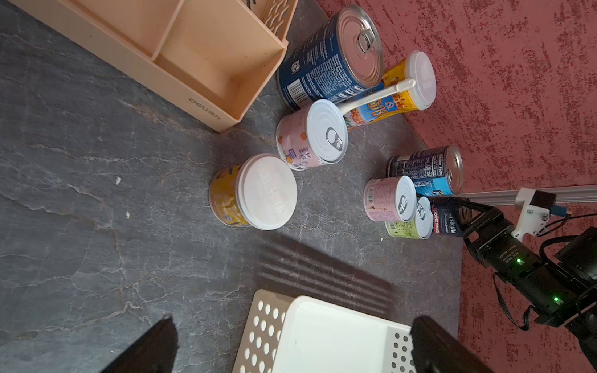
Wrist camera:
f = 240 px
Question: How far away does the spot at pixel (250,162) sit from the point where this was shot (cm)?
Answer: around 21.6 cm

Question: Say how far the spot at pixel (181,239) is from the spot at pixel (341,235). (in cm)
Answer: around 24.6 cm

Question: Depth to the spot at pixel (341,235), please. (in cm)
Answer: around 39.9 cm

